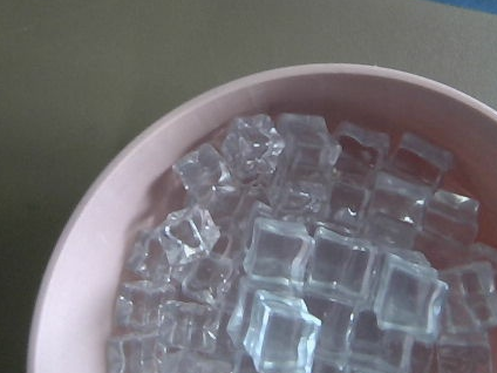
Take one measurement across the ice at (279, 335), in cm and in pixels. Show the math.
Real span ≈ 2.7 cm
Edges: (248, 329), (315, 342)
Span in pixels = √((315 - 248)² + (342 - 329)²) = 68 px
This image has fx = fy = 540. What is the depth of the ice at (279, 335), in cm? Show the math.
Distance from the camera = focal length × real span / span in pixels = 540 × 2.7 / 68 = 21.4 cm
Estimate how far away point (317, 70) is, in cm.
18.6
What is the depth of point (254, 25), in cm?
28.4
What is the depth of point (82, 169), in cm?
27.8
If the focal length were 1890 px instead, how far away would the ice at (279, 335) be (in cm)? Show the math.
Distance from the camera = focal length × real span / span in pixels = 1890 × 2.7 / 68 = 75.0 cm
